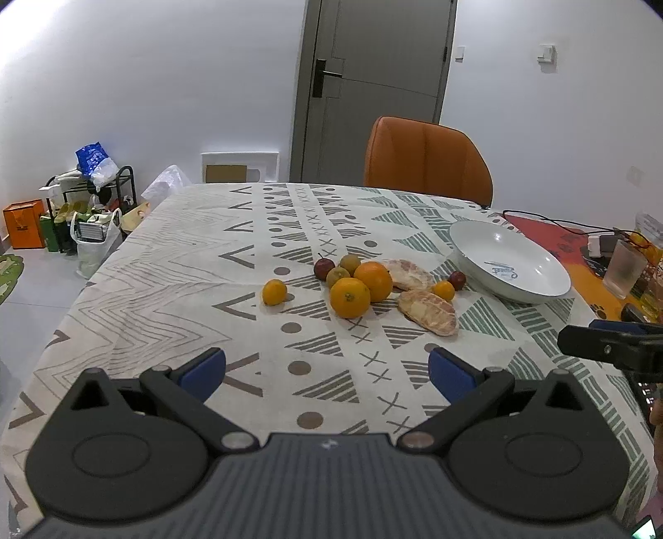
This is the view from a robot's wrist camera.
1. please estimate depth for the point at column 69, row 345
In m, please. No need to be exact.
0.21 metres.
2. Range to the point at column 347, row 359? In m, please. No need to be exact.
0.26 metres.
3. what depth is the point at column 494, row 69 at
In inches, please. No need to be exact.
44 inches.
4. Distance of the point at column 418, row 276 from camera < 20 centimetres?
Nope.
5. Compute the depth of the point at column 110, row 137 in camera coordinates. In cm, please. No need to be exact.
142 centimetres.
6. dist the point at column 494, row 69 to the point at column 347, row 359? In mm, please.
1617 millimetres.
